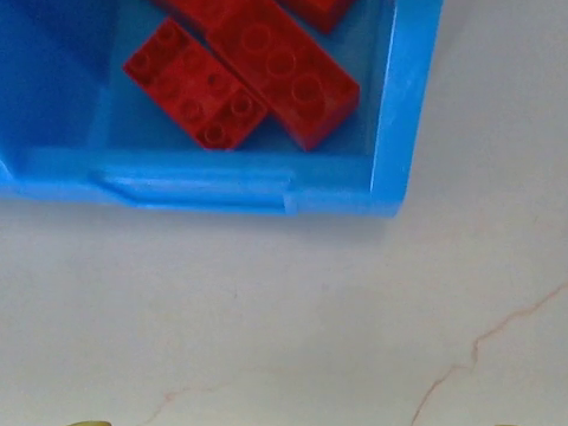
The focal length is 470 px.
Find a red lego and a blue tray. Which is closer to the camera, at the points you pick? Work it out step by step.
Red lego: pixel (173, 68), depth: about 20.1 cm
Blue tray: pixel (33, 114), depth: about 16.8 cm
Comparison: 16.8 < 20.1
Closer to the camera: blue tray
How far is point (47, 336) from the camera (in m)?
0.223
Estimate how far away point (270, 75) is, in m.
0.196
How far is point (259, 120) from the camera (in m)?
0.196
